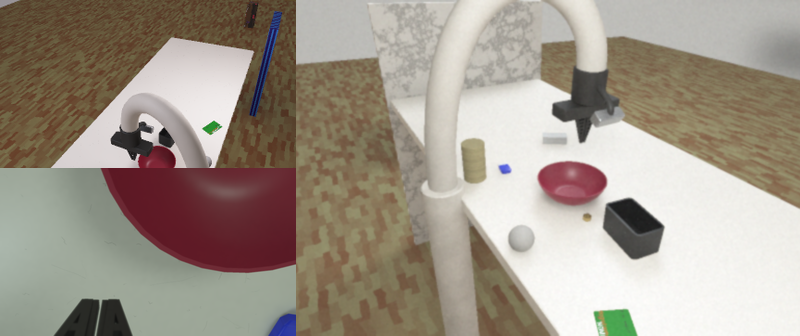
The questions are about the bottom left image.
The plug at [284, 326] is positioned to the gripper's right.
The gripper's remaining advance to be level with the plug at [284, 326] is 0.079 metres.
